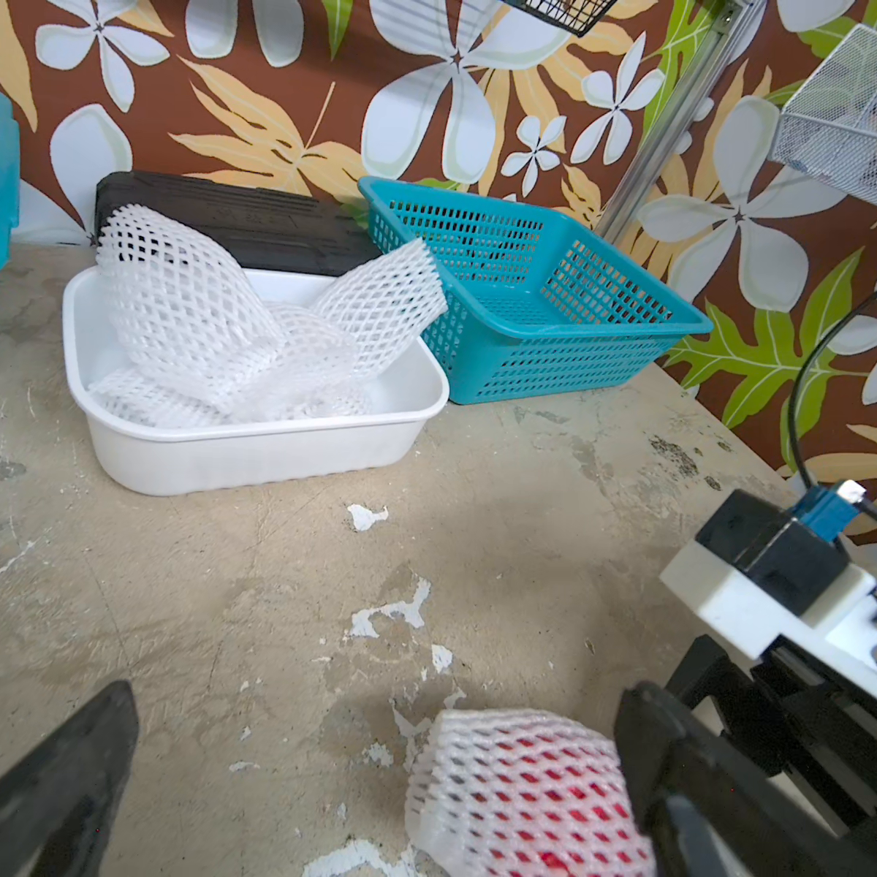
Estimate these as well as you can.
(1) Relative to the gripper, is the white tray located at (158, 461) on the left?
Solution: yes
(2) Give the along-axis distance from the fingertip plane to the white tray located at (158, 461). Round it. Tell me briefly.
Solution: 17 cm from the fingertips.
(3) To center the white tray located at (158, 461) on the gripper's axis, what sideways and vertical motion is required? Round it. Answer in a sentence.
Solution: It's 12 cm to the left and 4 cm down in the gripper's frame.
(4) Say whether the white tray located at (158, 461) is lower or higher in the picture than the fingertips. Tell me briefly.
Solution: In the picture, the white tray located at (158, 461) appears higher than the fingertips.
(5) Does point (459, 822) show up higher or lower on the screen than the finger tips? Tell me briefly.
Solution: In the picture, point (459, 822) appears lower than the finger tips.
